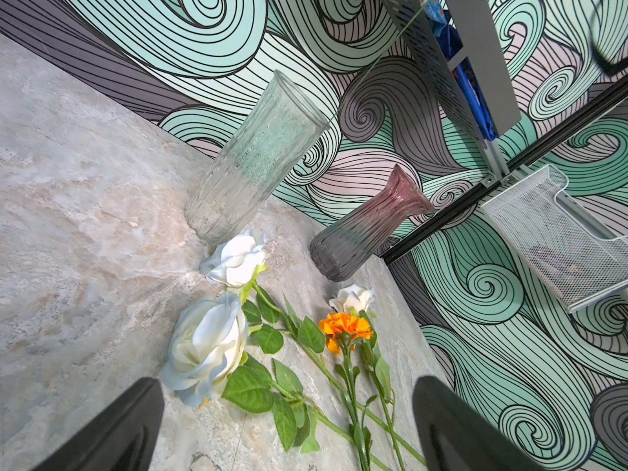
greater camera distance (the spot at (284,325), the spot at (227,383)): spot at (284,325)
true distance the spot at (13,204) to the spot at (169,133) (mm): 290
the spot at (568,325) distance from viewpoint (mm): 626
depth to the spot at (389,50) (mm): 481
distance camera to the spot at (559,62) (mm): 603
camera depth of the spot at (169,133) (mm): 445
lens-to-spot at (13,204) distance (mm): 193
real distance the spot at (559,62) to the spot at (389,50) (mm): 388
